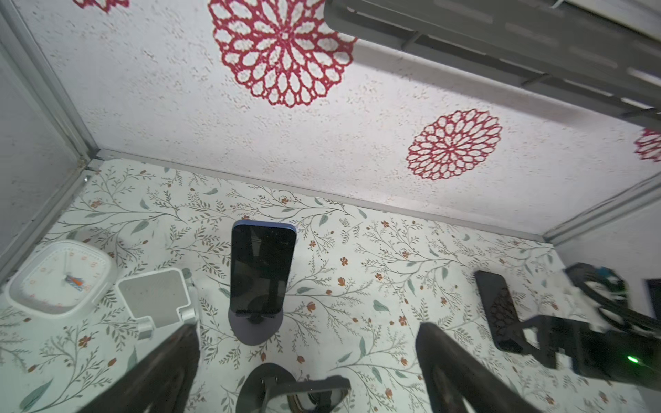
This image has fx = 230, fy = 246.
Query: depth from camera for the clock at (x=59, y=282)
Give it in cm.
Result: ~31 centimetres.
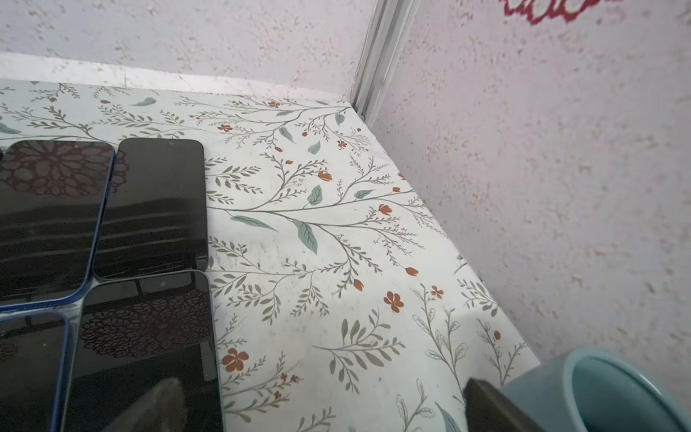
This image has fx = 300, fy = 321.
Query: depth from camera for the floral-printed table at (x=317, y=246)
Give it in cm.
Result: ~26 centimetres.
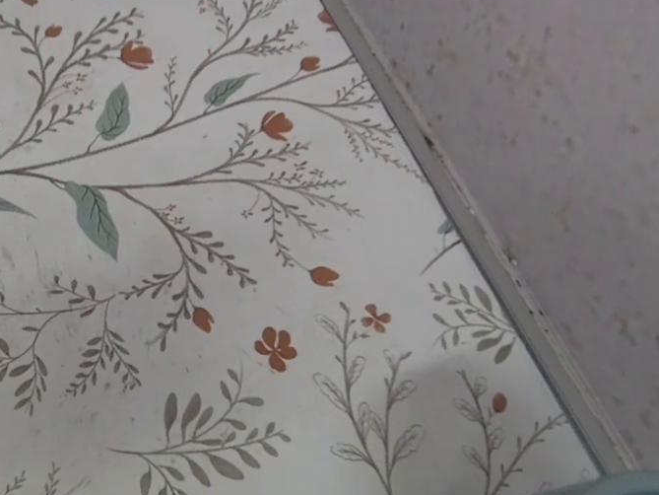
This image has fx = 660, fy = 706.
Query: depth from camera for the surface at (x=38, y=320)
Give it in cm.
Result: ~24 centimetres.
